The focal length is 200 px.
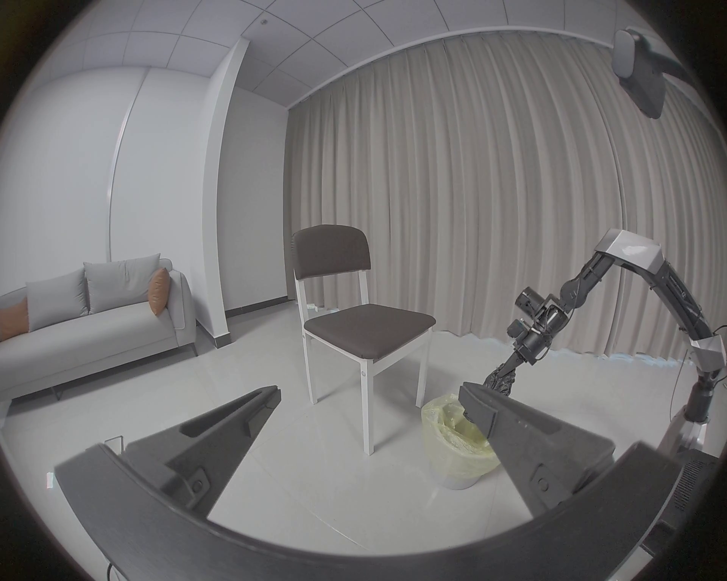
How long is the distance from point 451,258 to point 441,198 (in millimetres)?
490

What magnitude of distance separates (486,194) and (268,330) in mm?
2150

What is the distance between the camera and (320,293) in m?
2.314

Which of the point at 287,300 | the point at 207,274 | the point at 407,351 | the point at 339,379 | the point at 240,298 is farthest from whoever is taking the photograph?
the point at 287,300

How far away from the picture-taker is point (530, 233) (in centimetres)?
112.6

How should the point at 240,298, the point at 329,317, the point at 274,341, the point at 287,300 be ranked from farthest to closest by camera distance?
the point at 287,300
the point at 240,298
the point at 274,341
the point at 329,317

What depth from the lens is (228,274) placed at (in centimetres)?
195.3

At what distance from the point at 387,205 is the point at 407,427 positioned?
67.32 inches

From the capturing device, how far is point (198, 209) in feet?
3.704

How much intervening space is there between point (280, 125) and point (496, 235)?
305.3 centimetres

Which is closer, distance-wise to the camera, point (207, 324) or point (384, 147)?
point (207, 324)

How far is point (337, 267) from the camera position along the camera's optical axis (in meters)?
0.810

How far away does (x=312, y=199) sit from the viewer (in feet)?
6.961

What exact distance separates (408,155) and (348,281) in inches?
53.39

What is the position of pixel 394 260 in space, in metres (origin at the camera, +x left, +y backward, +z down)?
(-0.276, -1.747, -0.287)

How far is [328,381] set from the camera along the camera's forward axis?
39.96 inches

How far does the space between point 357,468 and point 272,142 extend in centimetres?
330.3

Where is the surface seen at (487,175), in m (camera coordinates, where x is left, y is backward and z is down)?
(-0.923, -1.181, -0.874)

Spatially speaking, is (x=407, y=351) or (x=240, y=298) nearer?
(x=407, y=351)

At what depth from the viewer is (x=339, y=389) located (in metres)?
0.956

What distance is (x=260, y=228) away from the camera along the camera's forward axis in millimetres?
2214

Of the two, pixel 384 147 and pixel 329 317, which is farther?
pixel 384 147

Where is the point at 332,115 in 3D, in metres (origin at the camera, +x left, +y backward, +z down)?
(0.376, -1.835, -2.107)
